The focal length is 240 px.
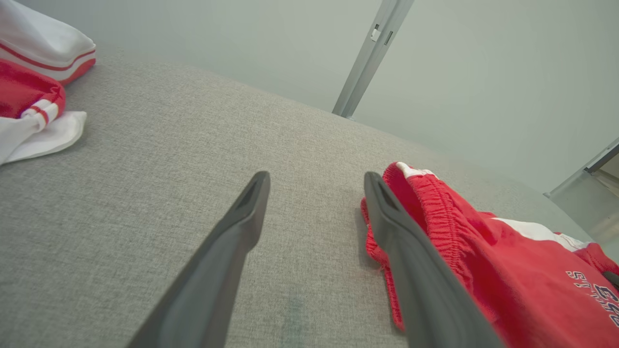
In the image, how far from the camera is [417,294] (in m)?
0.063

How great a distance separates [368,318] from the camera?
0.155m

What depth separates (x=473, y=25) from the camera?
549mm

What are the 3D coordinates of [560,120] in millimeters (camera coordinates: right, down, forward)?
(775, -142, 699)

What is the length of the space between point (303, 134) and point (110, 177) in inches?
7.57

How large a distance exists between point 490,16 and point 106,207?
0.774 m

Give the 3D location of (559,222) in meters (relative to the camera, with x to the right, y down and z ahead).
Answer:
(0.441, 0.099, 0.400)

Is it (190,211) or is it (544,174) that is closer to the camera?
(190,211)

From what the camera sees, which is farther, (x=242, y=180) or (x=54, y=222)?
(x=242, y=180)

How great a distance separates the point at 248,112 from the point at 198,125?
0.071 m

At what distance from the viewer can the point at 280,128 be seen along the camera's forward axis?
0.286m

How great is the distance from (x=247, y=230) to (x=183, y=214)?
0.104 meters

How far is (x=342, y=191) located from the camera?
0.239 meters

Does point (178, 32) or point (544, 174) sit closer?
point (178, 32)

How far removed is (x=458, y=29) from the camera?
0.554 m

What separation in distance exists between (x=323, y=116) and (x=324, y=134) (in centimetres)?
5.7

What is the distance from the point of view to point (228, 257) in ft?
0.228

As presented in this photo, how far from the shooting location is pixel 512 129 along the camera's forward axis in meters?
0.719

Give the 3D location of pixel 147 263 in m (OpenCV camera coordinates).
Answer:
(-0.093, 0.055, 0.132)

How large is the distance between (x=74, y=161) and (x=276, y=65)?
20.78 inches

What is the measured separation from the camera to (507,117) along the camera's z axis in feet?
2.271

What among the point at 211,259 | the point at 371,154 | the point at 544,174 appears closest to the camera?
the point at 211,259

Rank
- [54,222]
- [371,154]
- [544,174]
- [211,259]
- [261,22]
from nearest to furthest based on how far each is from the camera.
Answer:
1. [211,259]
2. [54,222]
3. [371,154]
4. [261,22]
5. [544,174]
